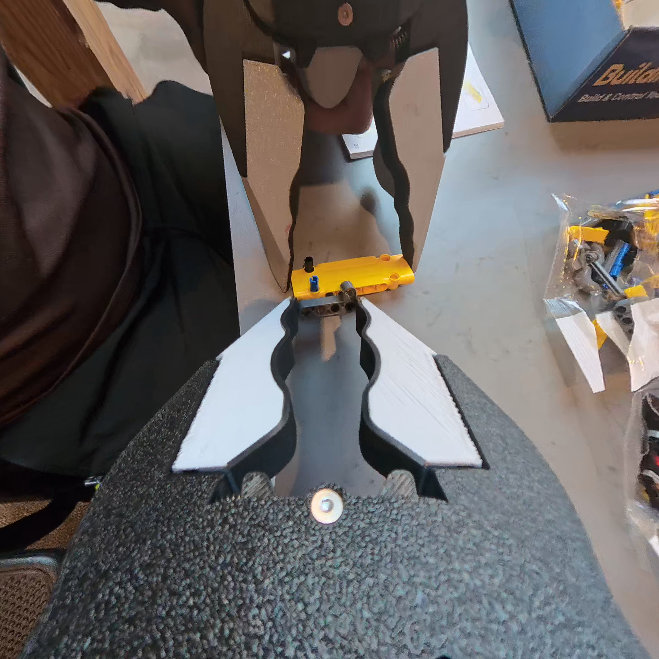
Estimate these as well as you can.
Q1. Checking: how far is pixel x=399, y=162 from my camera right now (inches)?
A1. 5.3

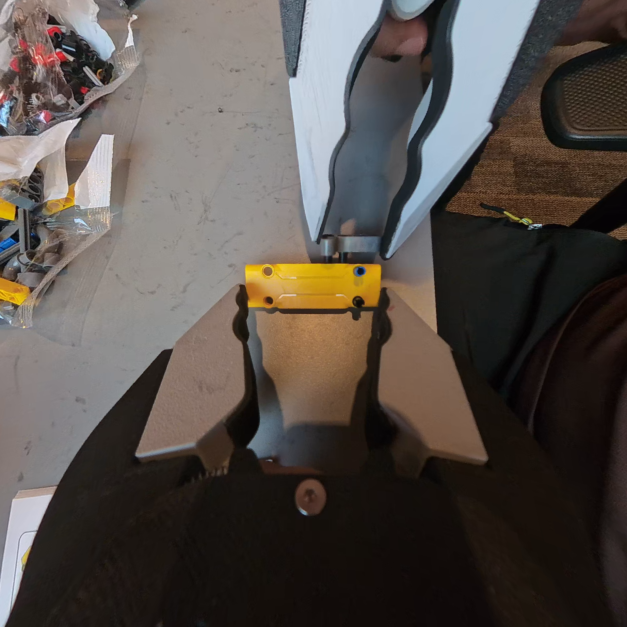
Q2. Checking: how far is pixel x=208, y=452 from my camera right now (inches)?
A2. 2.5

